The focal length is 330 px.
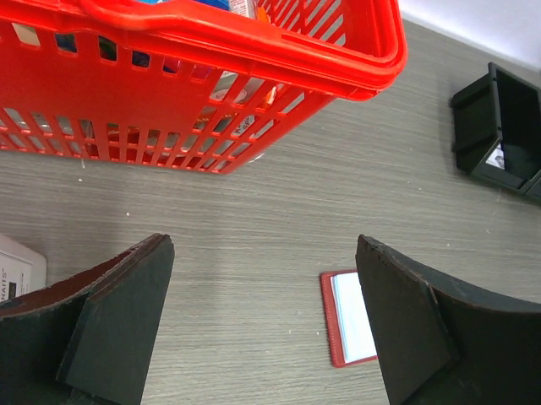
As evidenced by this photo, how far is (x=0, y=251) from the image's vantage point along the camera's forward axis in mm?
185

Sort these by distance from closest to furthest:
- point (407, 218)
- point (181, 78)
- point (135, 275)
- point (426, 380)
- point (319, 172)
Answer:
point (426, 380), point (135, 275), point (181, 78), point (319, 172), point (407, 218)

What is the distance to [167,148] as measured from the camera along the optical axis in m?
0.29

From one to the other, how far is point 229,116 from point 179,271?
0.16m

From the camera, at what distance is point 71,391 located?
0.07 metres

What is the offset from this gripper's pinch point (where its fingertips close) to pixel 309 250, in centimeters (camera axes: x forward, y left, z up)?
(24.3, -4.9, -3.6)

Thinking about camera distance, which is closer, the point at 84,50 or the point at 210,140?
the point at 84,50

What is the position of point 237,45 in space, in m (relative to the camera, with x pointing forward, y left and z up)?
(0.140, 0.015, 0.067)

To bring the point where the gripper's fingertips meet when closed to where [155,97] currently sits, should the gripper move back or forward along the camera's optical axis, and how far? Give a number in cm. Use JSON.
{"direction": "forward", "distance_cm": 5.4}

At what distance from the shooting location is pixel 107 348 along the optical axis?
0.09m

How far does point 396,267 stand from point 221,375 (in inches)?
10.79

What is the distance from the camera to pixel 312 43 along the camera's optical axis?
0.487ft

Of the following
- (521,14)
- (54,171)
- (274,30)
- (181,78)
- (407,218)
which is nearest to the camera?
(274,30)

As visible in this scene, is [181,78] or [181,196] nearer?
[181,78]

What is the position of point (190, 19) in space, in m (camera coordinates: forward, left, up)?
(0.127, 0.031, 0.071)

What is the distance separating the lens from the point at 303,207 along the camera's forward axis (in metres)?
0.41

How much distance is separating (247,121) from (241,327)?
0.687 feet

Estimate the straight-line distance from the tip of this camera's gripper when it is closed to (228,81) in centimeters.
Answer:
10.5

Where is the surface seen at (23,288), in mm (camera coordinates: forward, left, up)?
(222, 168, -57)

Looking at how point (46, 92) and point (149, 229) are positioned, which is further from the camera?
point (149, 229)

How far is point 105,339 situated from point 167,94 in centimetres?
15.2

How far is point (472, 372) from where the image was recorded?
0.07 meters

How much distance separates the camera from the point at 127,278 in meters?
0.10

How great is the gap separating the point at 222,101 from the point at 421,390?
178mm

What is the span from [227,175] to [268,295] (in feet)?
0.47

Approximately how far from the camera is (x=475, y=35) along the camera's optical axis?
0.67 meters

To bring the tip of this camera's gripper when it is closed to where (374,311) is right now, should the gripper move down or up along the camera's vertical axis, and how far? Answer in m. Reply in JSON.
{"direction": "down", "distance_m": 0.022}
